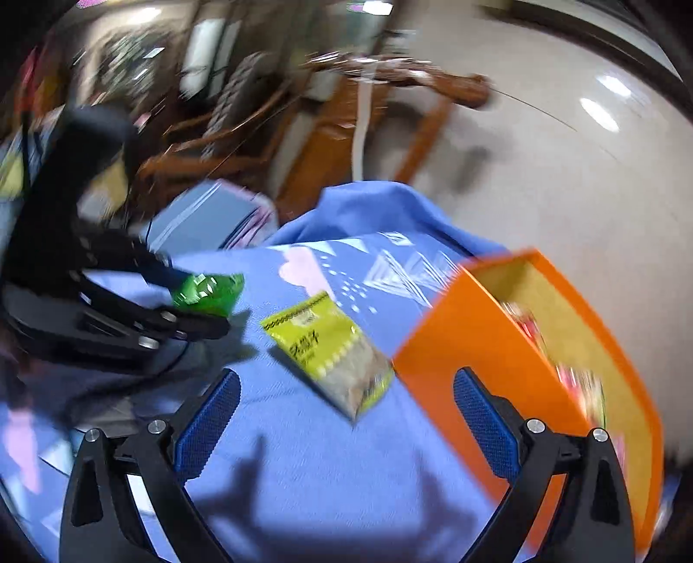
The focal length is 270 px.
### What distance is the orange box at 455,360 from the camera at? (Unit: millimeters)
173 mm.

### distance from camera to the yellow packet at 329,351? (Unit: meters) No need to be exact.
0.20 m.

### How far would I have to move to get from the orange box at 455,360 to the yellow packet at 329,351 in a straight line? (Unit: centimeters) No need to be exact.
9 cm.

